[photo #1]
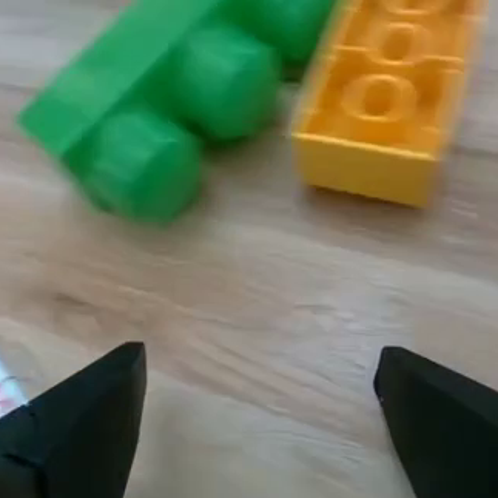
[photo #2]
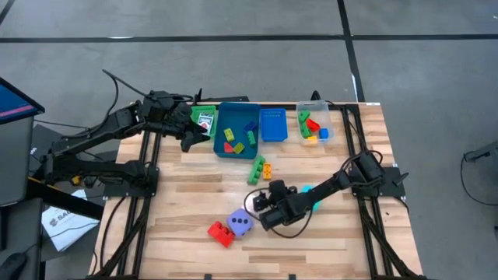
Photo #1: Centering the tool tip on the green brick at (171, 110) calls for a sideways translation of 1 inch to the left.
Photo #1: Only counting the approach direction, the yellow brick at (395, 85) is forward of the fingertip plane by 1 inch.
